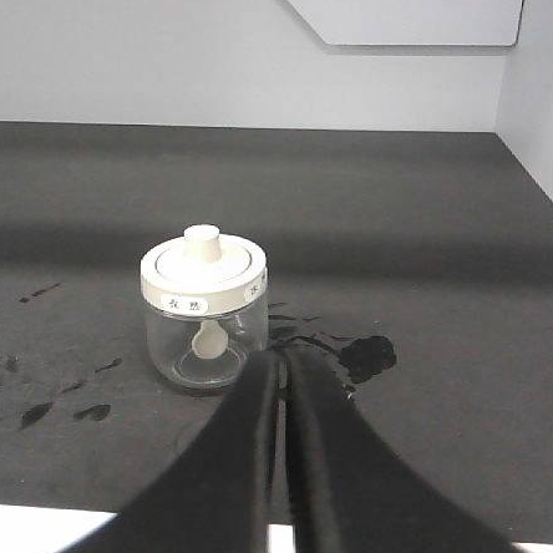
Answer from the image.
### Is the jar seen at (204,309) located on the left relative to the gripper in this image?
yes

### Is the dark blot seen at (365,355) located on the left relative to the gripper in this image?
no

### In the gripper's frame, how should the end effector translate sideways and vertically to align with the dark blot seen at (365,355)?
right: 5.9 centimetres, then down: 15.9 centimetres

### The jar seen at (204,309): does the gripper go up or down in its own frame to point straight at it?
down

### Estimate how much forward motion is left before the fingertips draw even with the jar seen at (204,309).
about 21.8 centimetres

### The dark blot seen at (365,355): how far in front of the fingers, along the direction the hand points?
about 27.4 centimetres

